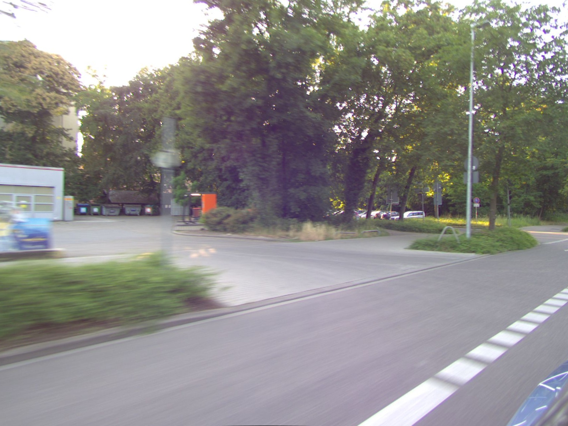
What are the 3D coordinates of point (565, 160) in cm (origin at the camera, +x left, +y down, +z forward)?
(-3561, -644, 4638)

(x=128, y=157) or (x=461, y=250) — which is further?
(x=128, y=157)

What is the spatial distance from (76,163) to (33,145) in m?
5.12

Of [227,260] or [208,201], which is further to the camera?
[208,201]

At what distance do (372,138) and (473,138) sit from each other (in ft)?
18.1

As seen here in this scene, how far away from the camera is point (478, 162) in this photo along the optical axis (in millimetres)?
16949

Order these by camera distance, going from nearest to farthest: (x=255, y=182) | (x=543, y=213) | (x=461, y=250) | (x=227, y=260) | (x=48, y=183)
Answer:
1. (x=227, y=260)
2. (x=461, y=250)
3. (x=255, y=182)
4. (x=48, y=183)
5. (x=543, y=213)

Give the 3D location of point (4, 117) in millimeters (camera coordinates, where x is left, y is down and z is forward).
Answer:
(33043, -10855, 39906)

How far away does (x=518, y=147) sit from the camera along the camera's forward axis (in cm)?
1709

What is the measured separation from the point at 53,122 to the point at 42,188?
2676 centimetres

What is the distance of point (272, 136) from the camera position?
17661 millimetres

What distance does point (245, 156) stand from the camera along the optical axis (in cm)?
1775

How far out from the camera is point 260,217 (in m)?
18.6

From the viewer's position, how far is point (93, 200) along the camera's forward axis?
43274 millimetres

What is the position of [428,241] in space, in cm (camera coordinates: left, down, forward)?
(-548, 106, 1371)

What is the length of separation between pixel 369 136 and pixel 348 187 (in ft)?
11.2

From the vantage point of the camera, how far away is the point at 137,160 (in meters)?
41.8

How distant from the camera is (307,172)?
66.6ft

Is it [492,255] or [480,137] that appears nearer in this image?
[492,255]

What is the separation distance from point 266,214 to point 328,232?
3.91 m

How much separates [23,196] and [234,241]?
21.7 metres

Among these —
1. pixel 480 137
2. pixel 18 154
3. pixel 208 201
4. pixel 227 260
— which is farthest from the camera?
pixel 18 154

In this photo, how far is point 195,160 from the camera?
102 ft
